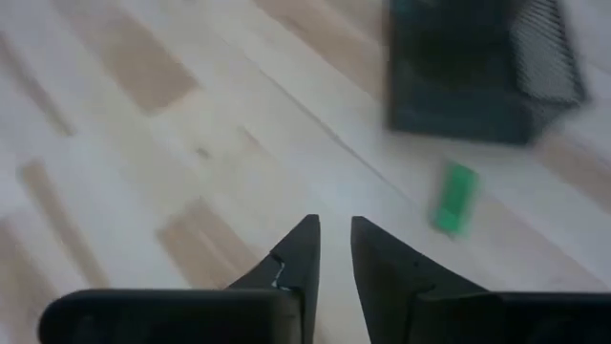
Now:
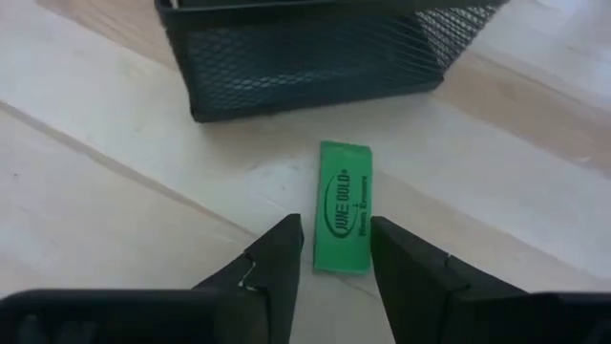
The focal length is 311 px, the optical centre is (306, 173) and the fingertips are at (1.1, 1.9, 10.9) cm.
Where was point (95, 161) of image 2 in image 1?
[332, 138]
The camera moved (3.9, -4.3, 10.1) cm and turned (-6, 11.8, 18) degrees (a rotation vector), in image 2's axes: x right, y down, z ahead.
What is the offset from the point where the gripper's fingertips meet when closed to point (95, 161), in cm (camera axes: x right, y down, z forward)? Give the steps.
Match in image 1: (332, 138)
Lens distortion: small
Without the rotation = (332, 138) rotated by (6, -11.8, -18) degrees = (251, 108)
Shift in x = 251 − 95 = 156 px
Pixels from centre = 251 − 306 = -55 px
Depth = (focal length × move right − pixels from centre × move ahead) ÷ shift = (311 × 3.9 − (-55) × 10.1) ÷ 156 = (1212.9 − (-555.5)) ÷ 156 = 1768.4 ÷ 156 = 11.3 cm
Right of the camera = (x − centre x) × depth ÷ focal length = (95 − 306) × 11.3 ÷ 311 = -7.7 cm
Down from the camera = (y − centre y) × depth ÷ focal length = (161 − 173) × 11.3 ÷ 311 = -0.4 cm
From the fingertips = (right, down, depth) − fingertips = (-7.7, -0.4, 11.3) − (1.1, 1.9, 10.9) = (-8.8, -2.3, 0.4) cm
Would the fingertips close on that exact spot? no
